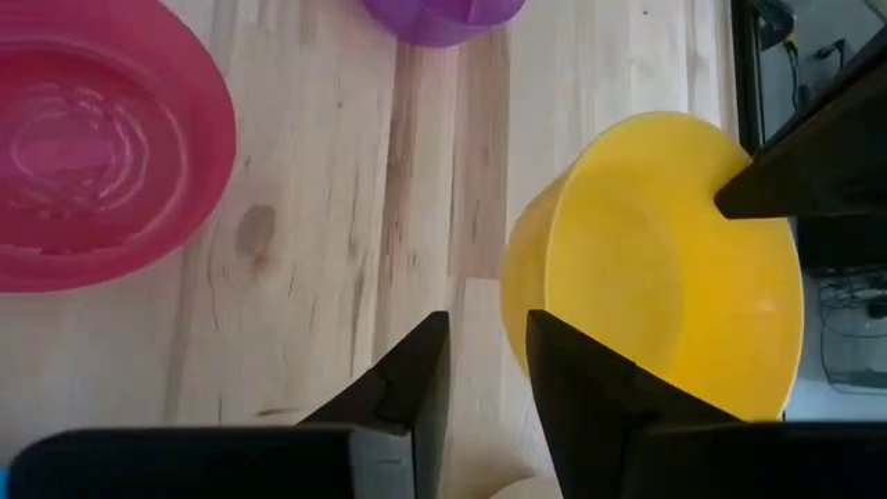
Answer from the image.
the yellow bowl seen at x=667, y=277 left or right of hand ... right
the purple bowl seen at x=433, y=22 from gripper fingertips ... 8.4 inches
shift to point the gripper at the pink-red bowl seen at x=118, y=133 ... left: 6.1 inches / up: 1.4 inches
